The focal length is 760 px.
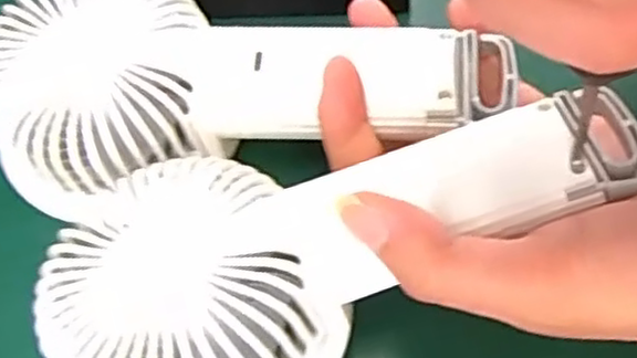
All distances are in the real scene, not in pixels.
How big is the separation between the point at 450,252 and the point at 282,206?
0.052 metres

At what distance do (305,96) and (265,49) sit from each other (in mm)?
23

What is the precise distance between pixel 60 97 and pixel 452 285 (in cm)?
14.8

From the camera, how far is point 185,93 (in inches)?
10.00

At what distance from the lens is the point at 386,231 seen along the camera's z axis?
0.647ft

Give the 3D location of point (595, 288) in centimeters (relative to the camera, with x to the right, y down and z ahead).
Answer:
(7.0, 2.8, 18.7)

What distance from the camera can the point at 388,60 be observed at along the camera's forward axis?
10.06 inches

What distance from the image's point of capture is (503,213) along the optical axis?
208 millimetres

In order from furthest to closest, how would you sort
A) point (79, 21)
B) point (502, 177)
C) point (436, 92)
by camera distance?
point (79, 21)
point (436, 92)
point (502, 177)

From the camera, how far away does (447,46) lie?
0.254 metres

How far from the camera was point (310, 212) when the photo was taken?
21.7 cm

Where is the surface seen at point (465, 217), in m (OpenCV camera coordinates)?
(0.041, 0.011, 0.209)

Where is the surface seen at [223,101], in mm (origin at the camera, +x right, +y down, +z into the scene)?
(-31, -25, 255)

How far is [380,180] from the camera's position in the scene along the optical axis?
8.74 inches

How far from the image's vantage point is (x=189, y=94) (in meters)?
0.254

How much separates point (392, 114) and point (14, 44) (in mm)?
129

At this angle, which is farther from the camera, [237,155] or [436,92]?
[237,155]

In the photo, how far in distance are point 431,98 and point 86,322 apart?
0.125 metres

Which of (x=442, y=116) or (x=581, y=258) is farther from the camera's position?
(x=442, y=116)

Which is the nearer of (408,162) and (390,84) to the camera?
(408,162)

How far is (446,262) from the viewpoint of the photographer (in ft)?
0.632

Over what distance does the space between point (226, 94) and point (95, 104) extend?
0.045 m

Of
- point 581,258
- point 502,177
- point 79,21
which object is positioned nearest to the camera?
point 581,258
